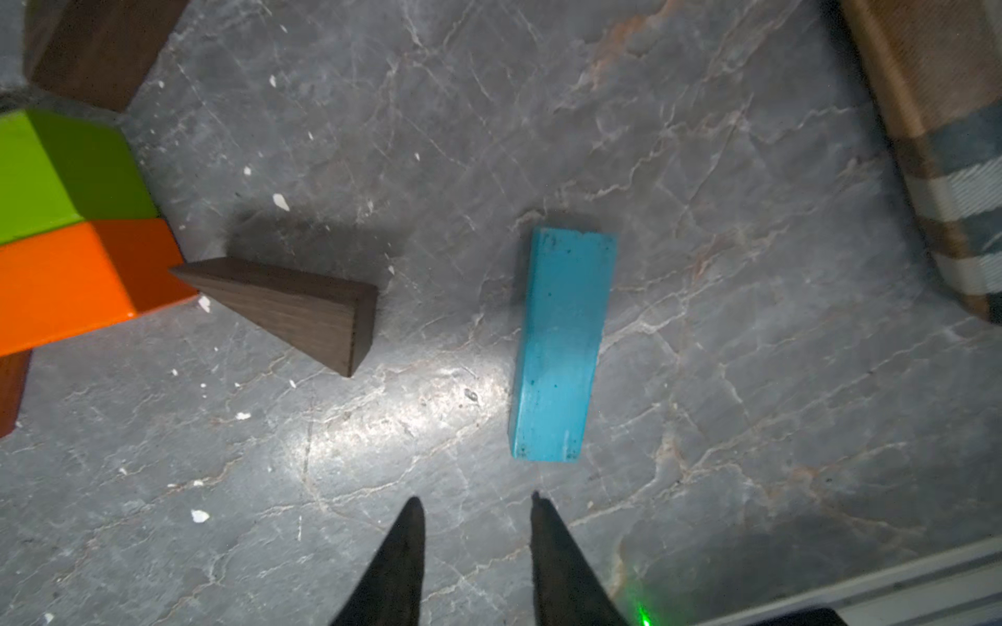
Edge to edge, how wide is the blue bar?
A: 14 millimeters B: 30 millimeters
B: 30 millimeters
Measure longest side of the blue bar.
A: 88 millimeters B: 43 millimeters C: 21 millimeters D: 10 millimeters
A: 88 millimeters
